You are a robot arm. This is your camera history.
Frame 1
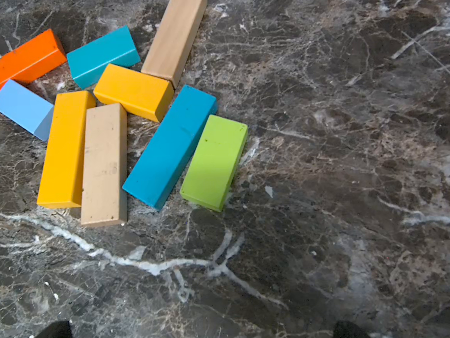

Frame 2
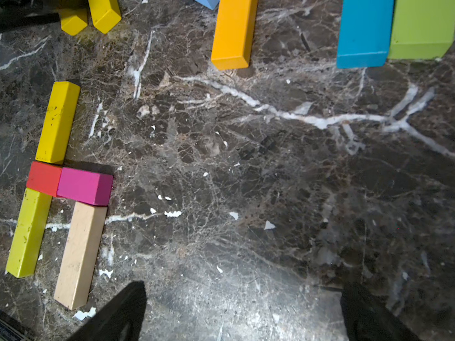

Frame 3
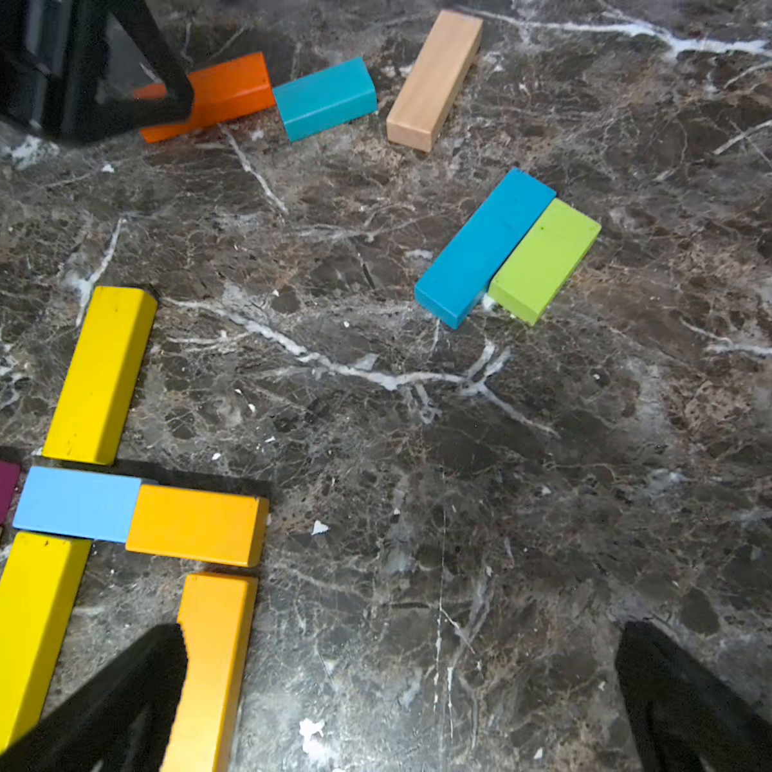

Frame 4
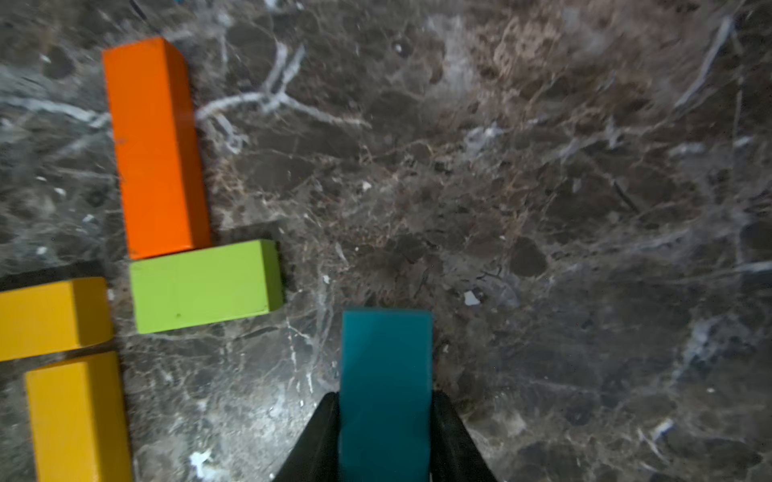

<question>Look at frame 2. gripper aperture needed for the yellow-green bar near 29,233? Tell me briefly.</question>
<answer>Around 3.2 cm, I'd say.</answer>
